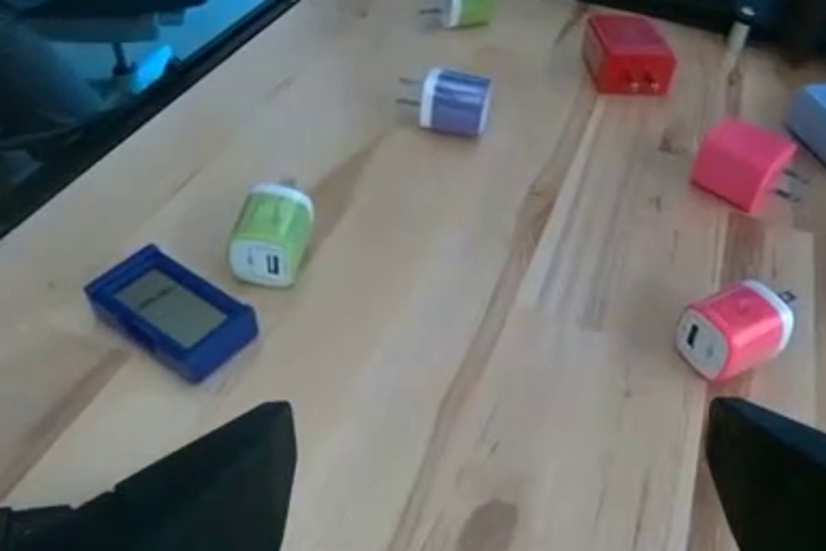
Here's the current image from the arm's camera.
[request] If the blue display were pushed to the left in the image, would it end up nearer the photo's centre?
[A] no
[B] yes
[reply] [A]
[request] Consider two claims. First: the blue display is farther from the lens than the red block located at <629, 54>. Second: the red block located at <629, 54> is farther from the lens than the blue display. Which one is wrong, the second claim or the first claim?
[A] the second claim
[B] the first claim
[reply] [B]
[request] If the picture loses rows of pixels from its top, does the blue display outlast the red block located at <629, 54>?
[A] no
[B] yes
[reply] [B]
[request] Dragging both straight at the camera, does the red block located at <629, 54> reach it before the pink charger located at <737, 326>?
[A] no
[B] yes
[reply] [A]
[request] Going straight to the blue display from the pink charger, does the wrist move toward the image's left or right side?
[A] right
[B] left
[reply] [B]
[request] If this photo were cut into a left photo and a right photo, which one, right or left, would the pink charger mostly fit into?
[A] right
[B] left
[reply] [A]
